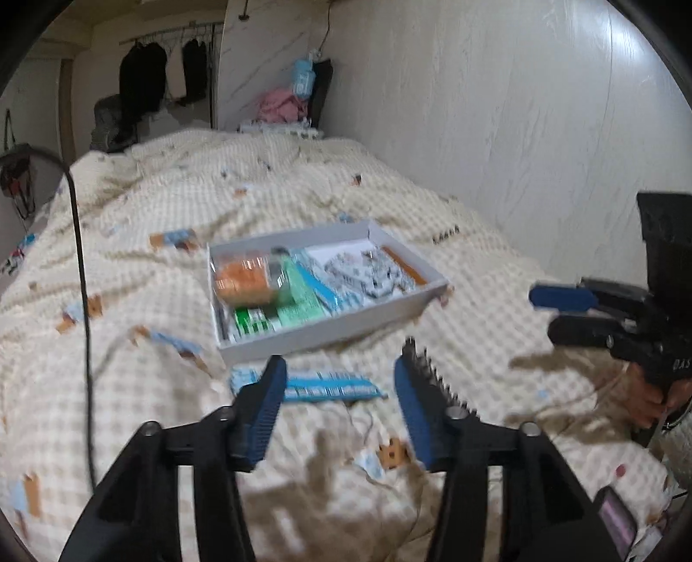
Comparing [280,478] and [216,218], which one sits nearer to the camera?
[280,478]

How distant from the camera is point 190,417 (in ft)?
0.400

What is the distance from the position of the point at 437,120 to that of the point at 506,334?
82.8cm

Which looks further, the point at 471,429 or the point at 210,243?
the point at 210,243

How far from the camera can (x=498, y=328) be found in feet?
0.799

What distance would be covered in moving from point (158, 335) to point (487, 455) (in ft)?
0.750

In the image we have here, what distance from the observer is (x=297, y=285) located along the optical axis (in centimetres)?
30.4

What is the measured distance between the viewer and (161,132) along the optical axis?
69.11 inches

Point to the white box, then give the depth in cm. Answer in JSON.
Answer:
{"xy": [329, 334], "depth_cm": 25.2}

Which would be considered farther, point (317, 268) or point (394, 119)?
point (394, 119)

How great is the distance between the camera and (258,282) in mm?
257

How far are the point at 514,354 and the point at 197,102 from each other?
272.6 cm

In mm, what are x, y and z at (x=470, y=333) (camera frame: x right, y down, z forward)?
(130, 53, 254)

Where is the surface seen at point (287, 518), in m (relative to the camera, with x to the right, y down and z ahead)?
(-0.031, 0.130, 0.100)

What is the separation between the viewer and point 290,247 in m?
0.395

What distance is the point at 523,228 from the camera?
0.598 metres

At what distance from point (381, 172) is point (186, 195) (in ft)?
2.010

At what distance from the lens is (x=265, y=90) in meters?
1.616

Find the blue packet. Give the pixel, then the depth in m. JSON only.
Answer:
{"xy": [329, 386], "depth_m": 0.214}
